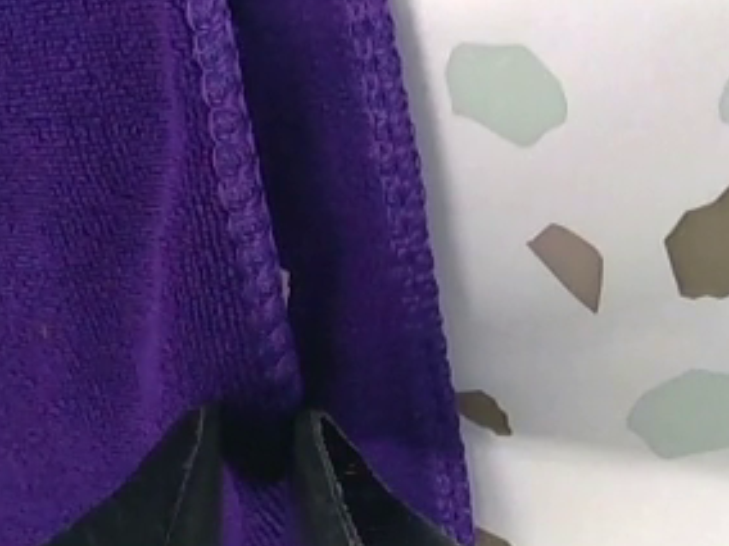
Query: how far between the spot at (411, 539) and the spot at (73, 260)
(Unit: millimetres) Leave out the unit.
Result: 80
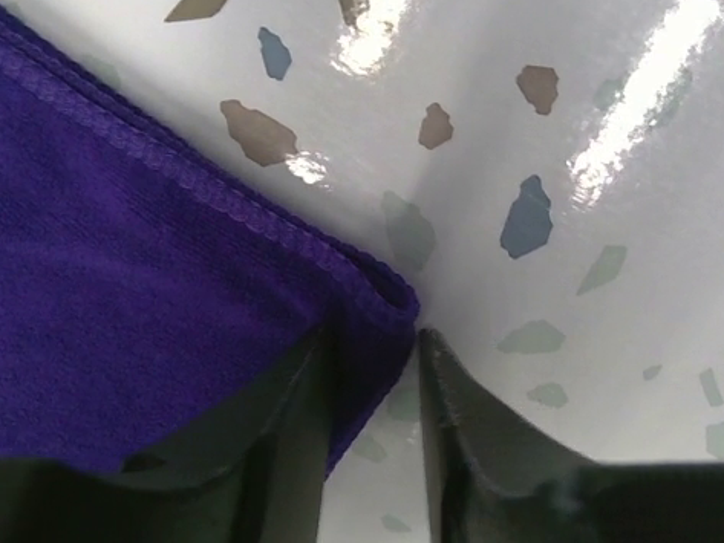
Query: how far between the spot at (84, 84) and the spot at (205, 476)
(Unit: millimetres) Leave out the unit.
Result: 105
